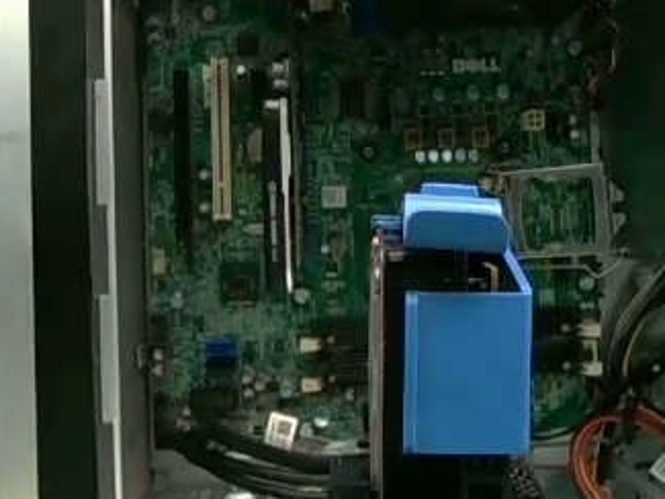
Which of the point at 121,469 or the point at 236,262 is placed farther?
the point at 236,262

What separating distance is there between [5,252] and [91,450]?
206 mm

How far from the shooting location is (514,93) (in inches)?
17.20

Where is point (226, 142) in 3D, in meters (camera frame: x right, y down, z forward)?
(-0.055, -0.057, 0.426)

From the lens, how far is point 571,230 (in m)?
0.437

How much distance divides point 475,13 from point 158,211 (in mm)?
197

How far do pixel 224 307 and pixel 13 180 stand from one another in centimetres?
13.8

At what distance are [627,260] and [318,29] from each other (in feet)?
0.710

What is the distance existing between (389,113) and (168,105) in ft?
0.390

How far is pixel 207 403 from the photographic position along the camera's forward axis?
0.417 metres

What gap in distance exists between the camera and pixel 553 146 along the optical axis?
1.436ft

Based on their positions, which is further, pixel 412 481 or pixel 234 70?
pixel 234 70

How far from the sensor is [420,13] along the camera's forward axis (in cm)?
35.5

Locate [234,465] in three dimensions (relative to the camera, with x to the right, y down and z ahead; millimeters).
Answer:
(-44, 97, 380)

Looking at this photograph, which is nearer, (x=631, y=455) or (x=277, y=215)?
(x=277, y=215)

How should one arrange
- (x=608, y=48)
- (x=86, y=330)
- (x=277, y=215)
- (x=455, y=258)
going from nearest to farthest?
(x=455, y=258) < (x=86, y=330) < (x=277, y=215) < (x=608, y=48)

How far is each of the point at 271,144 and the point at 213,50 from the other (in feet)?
0.308

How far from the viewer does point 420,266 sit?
127mm

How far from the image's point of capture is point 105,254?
0.289m

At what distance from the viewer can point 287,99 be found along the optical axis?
37.4 centimetres

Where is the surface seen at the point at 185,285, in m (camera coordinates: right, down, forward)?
(-0.078, 0.018, 0.440)

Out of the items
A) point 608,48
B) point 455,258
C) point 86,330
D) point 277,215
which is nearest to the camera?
point 455,258

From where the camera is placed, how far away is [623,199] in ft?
1.350
